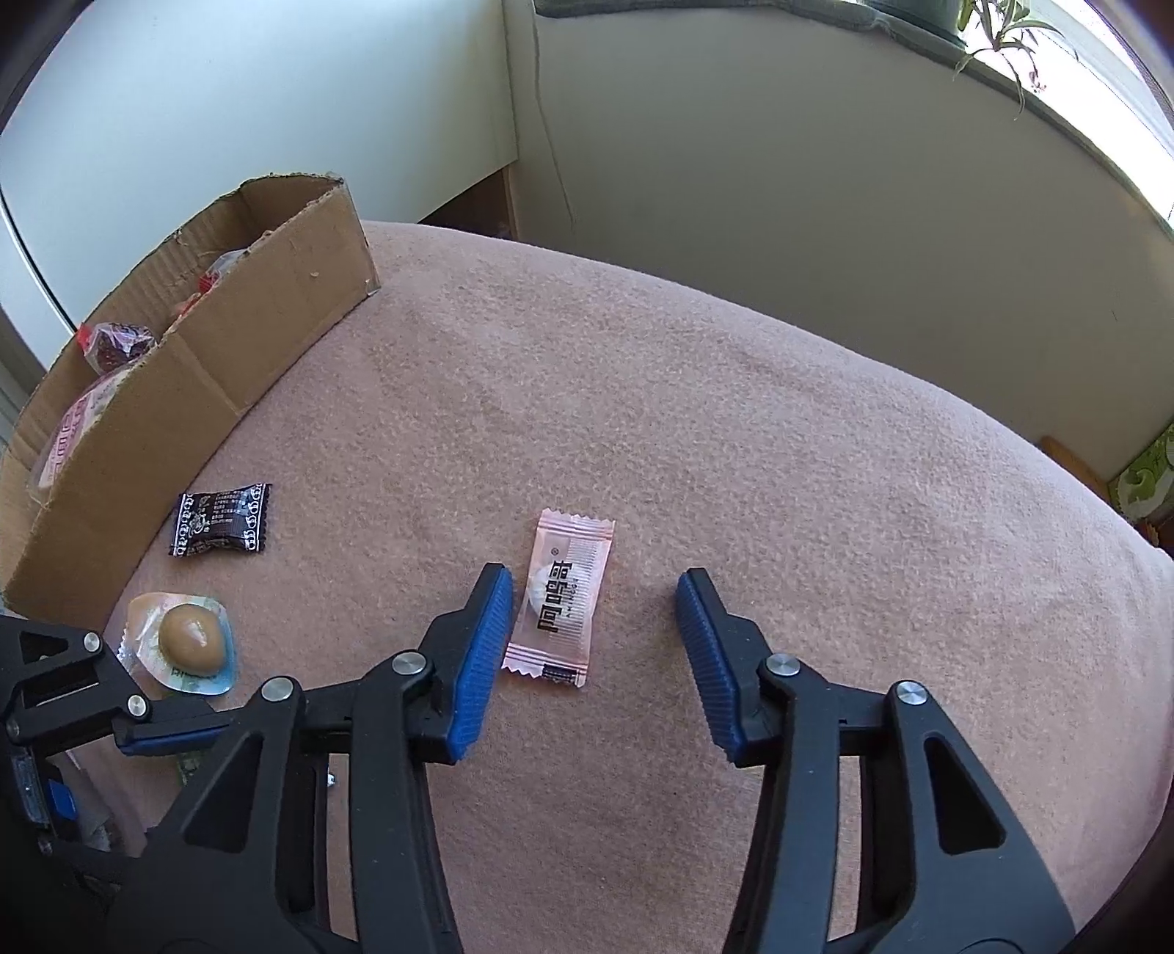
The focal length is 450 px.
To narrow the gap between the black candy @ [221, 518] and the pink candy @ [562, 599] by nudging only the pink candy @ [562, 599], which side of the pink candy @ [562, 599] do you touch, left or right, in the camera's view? right
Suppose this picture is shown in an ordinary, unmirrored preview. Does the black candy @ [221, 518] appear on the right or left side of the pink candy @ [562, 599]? left
